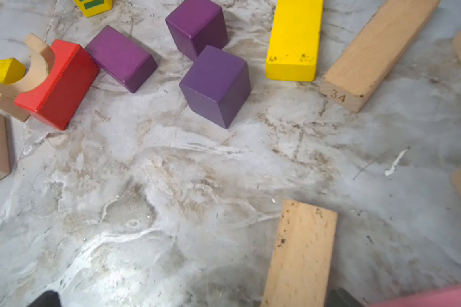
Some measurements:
1. Approaching the cube at 214,85 to sweep it over to the long yellow bar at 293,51: come at it from the right or left, in camera terms?
A. left
B. right
A
2. To set a block down between the cube at 214,85 and the long yellow bar in the image, which side of the cube at 214,85 should it go on, right or left?
A. right
B. left
A
